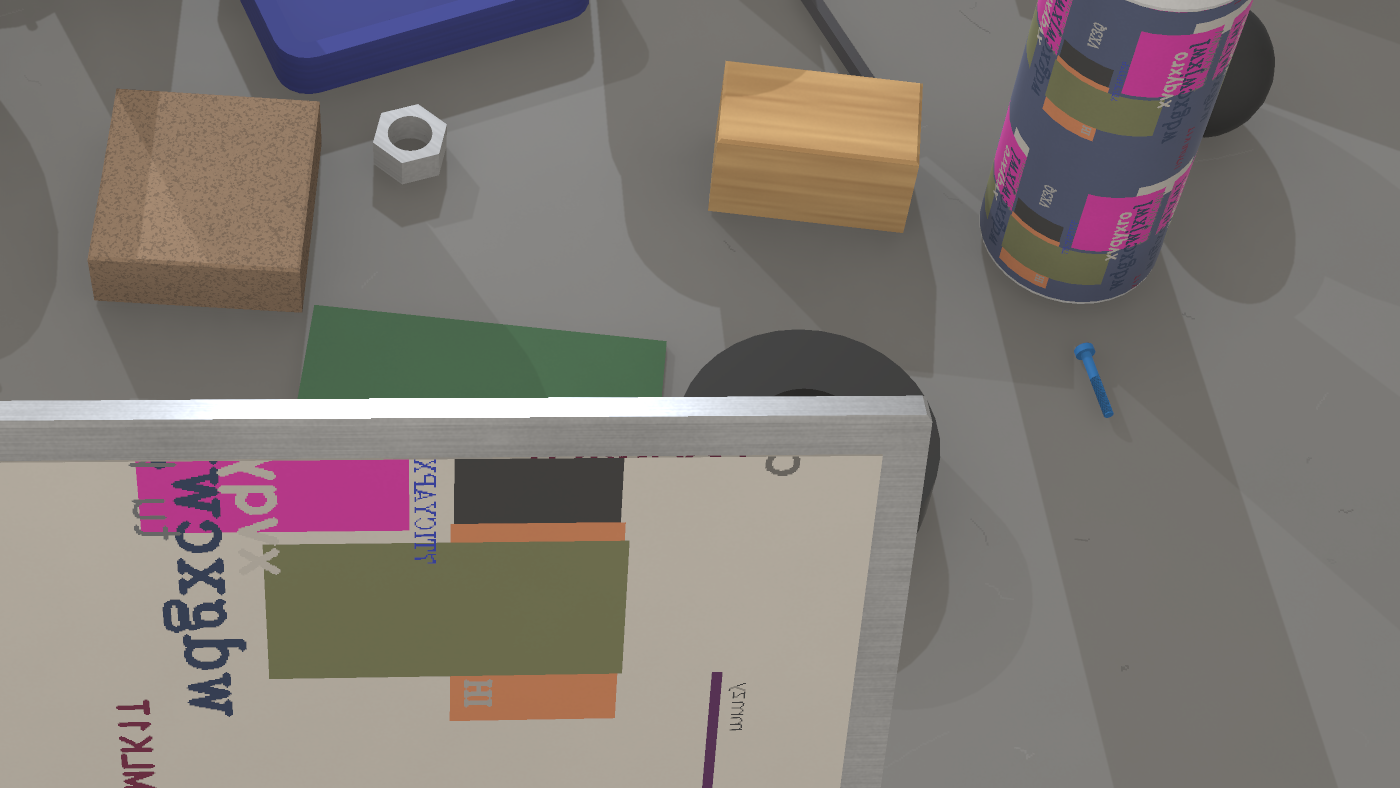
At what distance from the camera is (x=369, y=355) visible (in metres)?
0.763

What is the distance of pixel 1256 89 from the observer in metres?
0.808

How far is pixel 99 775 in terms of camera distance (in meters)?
0.577

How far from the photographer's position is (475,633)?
56.2 cm

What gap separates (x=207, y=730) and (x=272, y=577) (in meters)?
0.045

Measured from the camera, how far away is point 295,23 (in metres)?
0.826

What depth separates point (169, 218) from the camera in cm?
76.1

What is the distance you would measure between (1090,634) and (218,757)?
259 millimetres

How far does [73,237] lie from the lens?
2.558ft

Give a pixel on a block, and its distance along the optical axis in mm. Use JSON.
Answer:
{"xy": [816, 147], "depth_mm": 777}

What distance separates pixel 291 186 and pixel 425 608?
24.3cm

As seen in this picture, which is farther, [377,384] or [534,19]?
[534,19]

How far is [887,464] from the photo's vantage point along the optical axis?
0.544m

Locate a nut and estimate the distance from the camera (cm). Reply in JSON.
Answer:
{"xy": [414, 128], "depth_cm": 80.5}

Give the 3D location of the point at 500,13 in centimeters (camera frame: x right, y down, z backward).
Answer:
(-5.9, -11.3, -82.2)

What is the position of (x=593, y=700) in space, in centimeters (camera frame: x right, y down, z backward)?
(-2.2, 6.4, -57.6)

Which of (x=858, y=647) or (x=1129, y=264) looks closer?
(x=858, y=647)

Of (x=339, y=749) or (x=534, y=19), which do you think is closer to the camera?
(x=339, y=749)

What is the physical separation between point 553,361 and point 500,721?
20.5 centimetres
